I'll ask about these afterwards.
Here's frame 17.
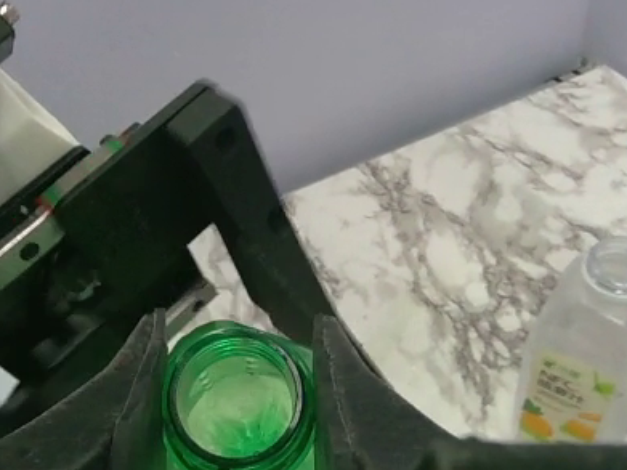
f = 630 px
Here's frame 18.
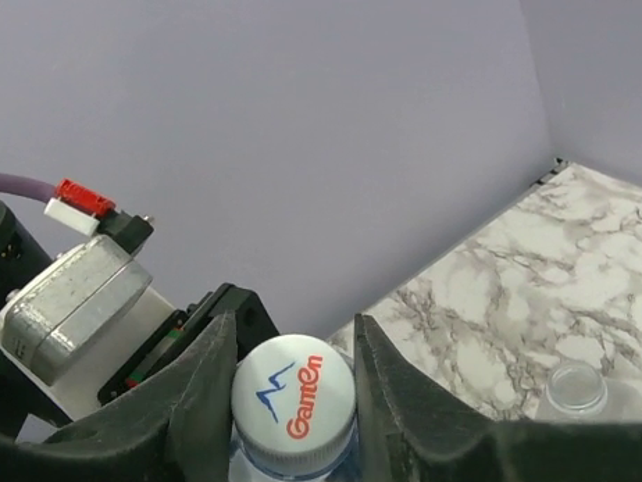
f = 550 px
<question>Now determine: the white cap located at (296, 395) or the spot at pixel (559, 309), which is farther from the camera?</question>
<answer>The spot at pixel (559, 309)</answer>
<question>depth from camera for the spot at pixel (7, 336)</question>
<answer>16.5 cm</answer>
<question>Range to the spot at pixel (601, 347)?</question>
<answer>63.4 cm</answer>
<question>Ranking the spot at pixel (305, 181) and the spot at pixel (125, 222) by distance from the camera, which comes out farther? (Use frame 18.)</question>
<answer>The spot at pixel (305, 181)</answer>
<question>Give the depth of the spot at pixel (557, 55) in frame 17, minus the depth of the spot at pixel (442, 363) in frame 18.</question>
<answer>18.2 cm</answer>
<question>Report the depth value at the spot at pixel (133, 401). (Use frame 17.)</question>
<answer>9.5 cm</answer>
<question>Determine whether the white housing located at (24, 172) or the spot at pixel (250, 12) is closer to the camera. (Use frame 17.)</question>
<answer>The white housing located at (24, 172)</answer>
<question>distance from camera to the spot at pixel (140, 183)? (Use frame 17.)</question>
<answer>18.4 cm</answer>
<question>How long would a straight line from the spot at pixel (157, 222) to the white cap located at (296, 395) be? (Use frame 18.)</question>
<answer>59.5 cm</answer>
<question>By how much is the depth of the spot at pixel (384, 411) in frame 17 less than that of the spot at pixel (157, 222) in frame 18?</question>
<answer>59.7 cm</answer>
